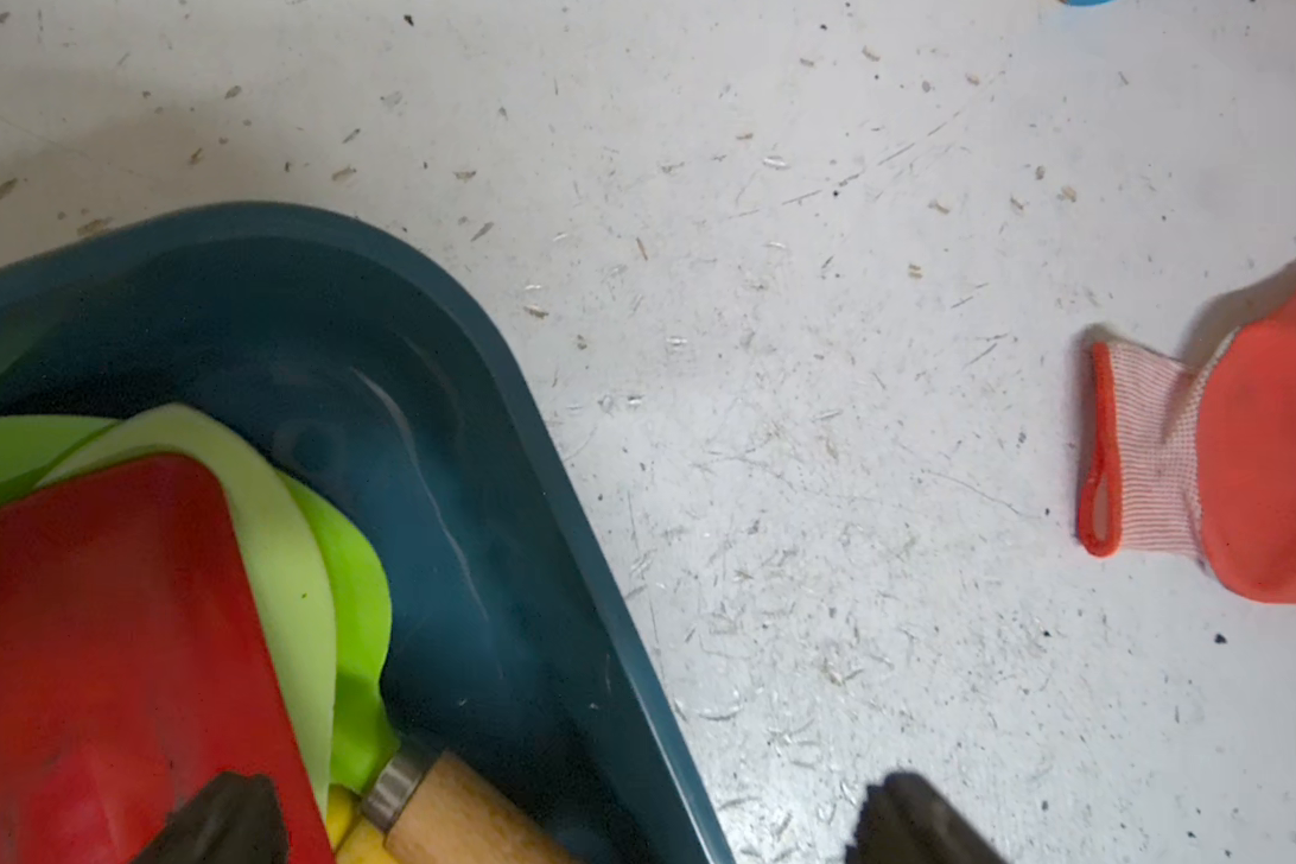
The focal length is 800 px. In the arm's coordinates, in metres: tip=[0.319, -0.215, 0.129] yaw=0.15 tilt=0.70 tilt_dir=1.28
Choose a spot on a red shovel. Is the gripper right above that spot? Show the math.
Red shovel: at (101, 700)
Going straight down, the gripper lands at: (418, 642)
Gap right in the picture: about -0.064 m
Gap up in the picture: about 0.001 m
Picture right, in the arm's axes = (cos(yaw), sin(yaw)) = (cos(0.15), sin(0.15)) = (0.989, 0.149)
Picture up, in the arm's axes = (-sin(yaw), cos(yaw)) = (-0.149, 0.989)
Move = gap right * picture right + gap up * picture up = -0.064 * (0.989, 0.149) + 0.001 * (-0.149, 0.989) = (-0.063, -0.009) m
New position = tip + move = (0.319, -0.215) + (-0.063, -0.009) = (0.256, -0.224) m
Distance to move = sqrt((-0.063)^2 + (-0.009)^2) = 0.064 m
Lined up (within 0.02 m)? 0.064 >= 0.02, so no
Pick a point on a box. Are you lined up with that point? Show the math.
Box: at (226, 297)
Going straight down, the gripper lands at: (418, 642)
Gap right in the picture: about -0.048 m
Gap up in the picture: about 0.075 m
Picture right, in the arm's axes = (cos(yaw), sin(yaw)) = (cos(0.15), sin(0.15)) = (0.989, 0.149)
Picture up, in the arm's axes = (-sin(yaw), cos(yaw)) = (-0.149, 0.989)
Move = gap right * picture right + gap up * picture up = -0.048 * (0.989, 0.149) + 0.075 * (-0.149, 0.989) = (-0.059, 0.067) m
New position = tip + move = (0.319, -0.215) + (-0.059, 0.067) = (0.260, -0.148) m
Distance to move = sqrt((-0.059)^2 + 0.067^2) = 0.089 m
Lined up (within 0.02 m)? 0.089 >= 0.02, so no
